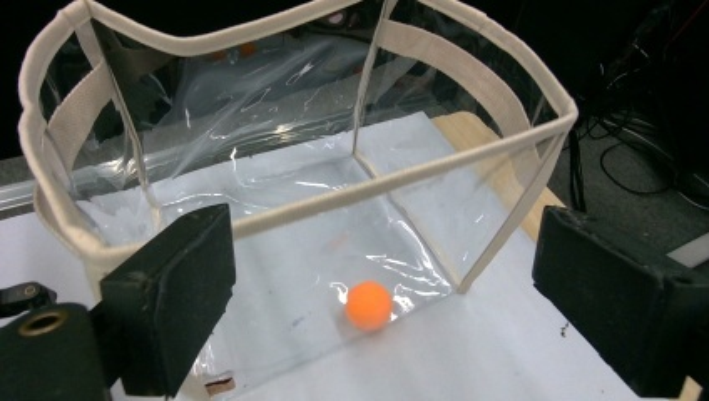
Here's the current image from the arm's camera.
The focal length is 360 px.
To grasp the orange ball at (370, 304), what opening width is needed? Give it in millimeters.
approx. 40 millimeters
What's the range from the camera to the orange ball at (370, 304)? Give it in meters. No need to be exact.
approx. 0.30 meters
